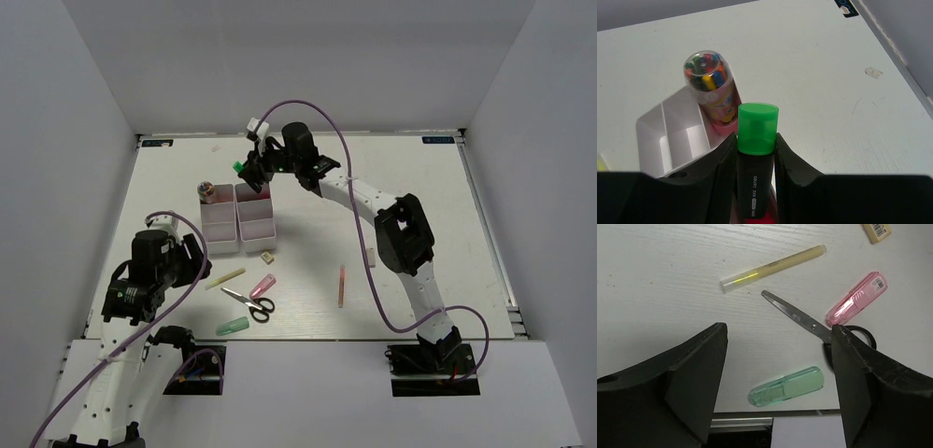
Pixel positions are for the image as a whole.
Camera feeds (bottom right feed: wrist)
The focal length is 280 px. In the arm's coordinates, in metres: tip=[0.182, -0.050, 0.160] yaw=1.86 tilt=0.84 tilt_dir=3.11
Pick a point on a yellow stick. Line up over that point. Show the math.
Yellow stick: pixel (773, 268)
Going straight down, the gripper lands at: (736, 300)
Error right in the picture ≈ 0.038 m
Error up in the picture ≈ 0.034 m
Picture right, in the arm's axes = (cos(yaw), sin(yaw)) = (cos(1.86), sin(1.86)) = (-0.285, 0.958)
Picture up, in the arm's axes = (-sin(yaw), cos(yaw)) = (-0.958, -0.285)
Move = error right * picture right + error up * picture up = 0.038 * (-0.285, 0.958) + 0.034 * (-0.958, -0.285) = (-0.043, 0.027) m
New position = tip + move = (0.182, -0.050) + (-0.043, 0.027) = (0.139, -0.023) m
Length of the move = sqrt((-0.043)^2 + 0.027^2) = 0.051 m
Lined up before the move (within 0.02 m)? 0.051 >= 0.02, so no
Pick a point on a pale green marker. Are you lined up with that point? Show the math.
Pale green marker: pixel (786, 385)
Going straight down, the gripper lands at: (736, 300)
Error right in the picture ≈ 0.053 m
Error up in the picture ≈ -0.097 m
Picture right, in the arm's axes = (cos(yaw), sin(yaw)) = (cos(1.86), sin(1.86)) = (-0.285, 0.958)
Picture up, in the arm's axes = (-sin(yaw), cos(yaw)) = (-0.958, -0.285)
Move = error right * picture right + error up * picture up = 0.053 * (-0.285, 0.958) + (-0.097) * (-0.958, -0.285) = (0.078, 0.078) m
New position = tip + move = (0.182, -0.050) + (0.078, 0.078) = (0.260, 0.028) m
Length of the move = sqrt(0.078^2 + 0.078^2) = 0.110 m
Lined up (within 0.02 m)? 0.110 >= 0.02, so no
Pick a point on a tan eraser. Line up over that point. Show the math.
Tan eraser: pixel (877, 225)
Going straight down, the gripper lands at: (736, 300)
Error right in the picture ≈ 0.159 m
Error up in the picture ≈ 0.083 m
Picture right, in the arm's axes = (cos(yaw), sin(yaw)) = (cos(1.86), sin(1.86)) = (-0.285, 0.958)
Picture up, in the arm's axes = (-sin(yaw), cos(yaw)) = (-0.958, -0.285)
Move = error right * picture right + error up * picture up = 0.159 * (-0.285, 0.958) + 0.083 * (-0.958, -0.285) = (-0.125, 0.129) m
New position = tip + move = (0.182, -0.050) + (-0.125, 0.129) = (0.057, 0.079) m
Length of the move = sqrt((-0.125)^2 + 0.129^2) = 0.180 m
Lined up before the move (within 0.02 m)? 0.180 >= 0.02, so no
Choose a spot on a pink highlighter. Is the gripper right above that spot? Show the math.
Pink highlighter: pixel (857, 298)
Going straight down, the gripper lands at: (736, 300)
Error right in the picture ≈ 0.138 m
Error up in the picture ≈ 0.000 m
Picture right, in the arm's axes = (cos(yaw), sin(yaw)) = (cos(1.86), sin(1.86)) = (-0.285, 0.958)
Picture up, in the arm's axes = (-sin(yaw), cos(yaw)) = (-0.958, -0.285)
Move = error right * picture right + error up * picture up = 0.138 * (-0.285, 0.958) + 0.000 * (-0.958, -0.285) = (-0.039, 0.132) m
New position = tip + move = (0.182, -0.050) + (-0.039, 0.132) = (0.143, 0.082) m
Length of the move = sqrt((-0.039)^2 + 0.132^2) = 0.138 m
Lined up (within 0.02 m)? 0.138 >= 0.02, so no
